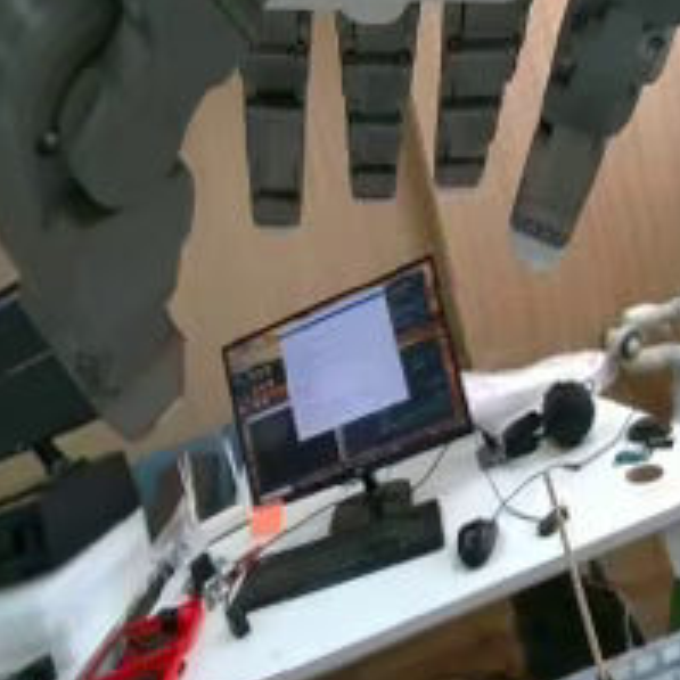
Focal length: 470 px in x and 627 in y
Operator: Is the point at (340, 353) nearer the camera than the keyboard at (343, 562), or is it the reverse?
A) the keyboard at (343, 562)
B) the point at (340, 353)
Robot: A
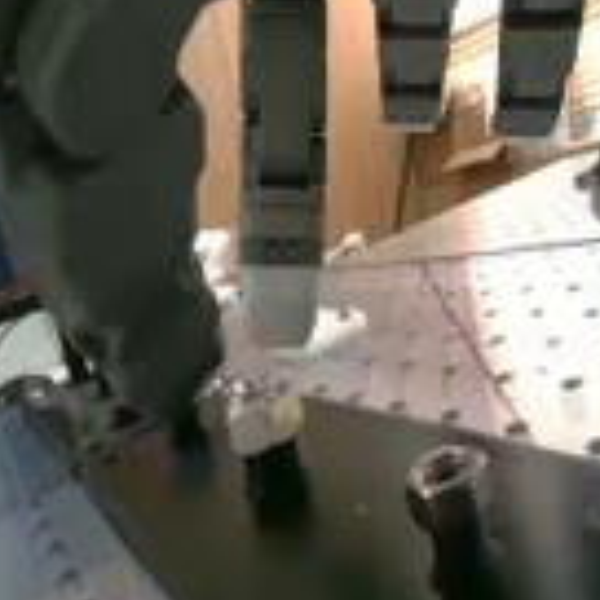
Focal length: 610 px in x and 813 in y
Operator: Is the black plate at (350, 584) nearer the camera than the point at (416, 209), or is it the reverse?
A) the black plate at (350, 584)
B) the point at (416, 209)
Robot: A
